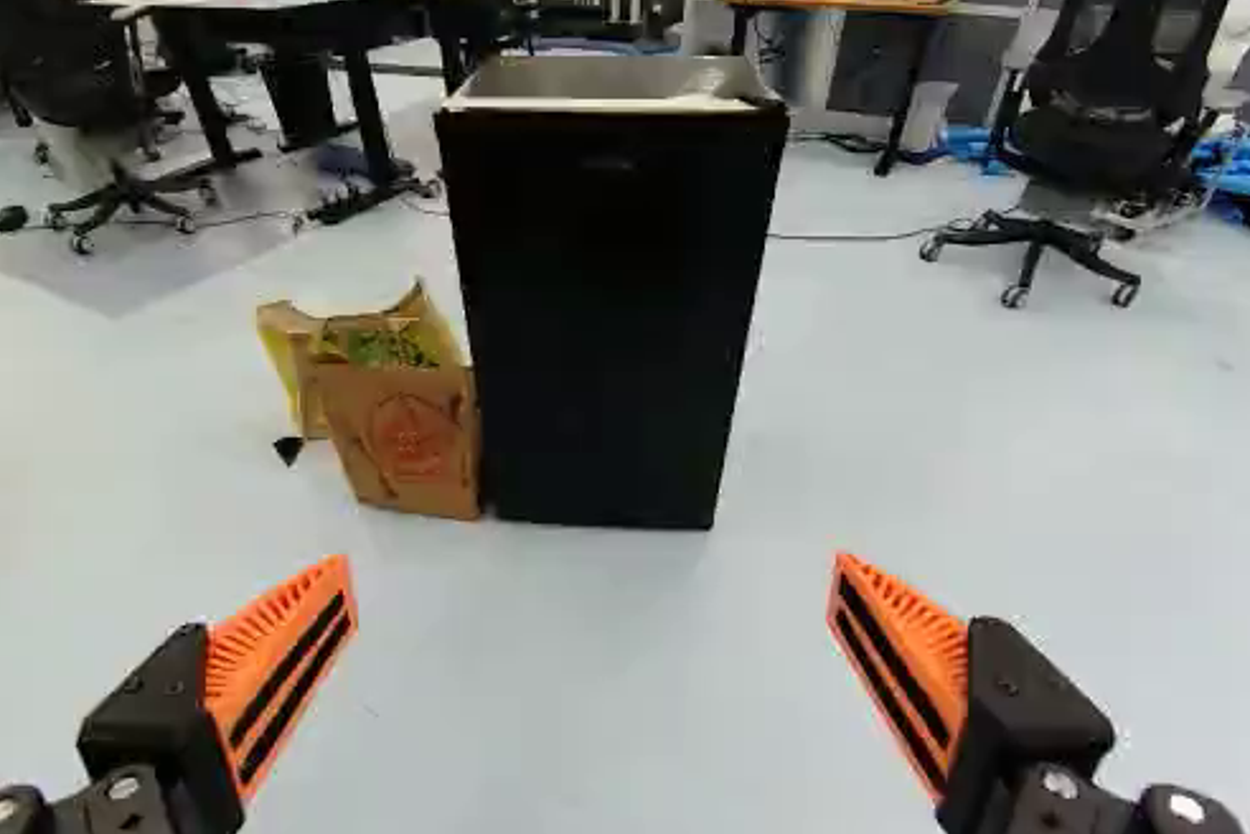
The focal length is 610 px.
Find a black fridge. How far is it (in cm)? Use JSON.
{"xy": [608, 181], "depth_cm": 80.5}
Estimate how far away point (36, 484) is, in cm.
134.5
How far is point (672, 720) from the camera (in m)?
0.936
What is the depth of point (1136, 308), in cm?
191.4
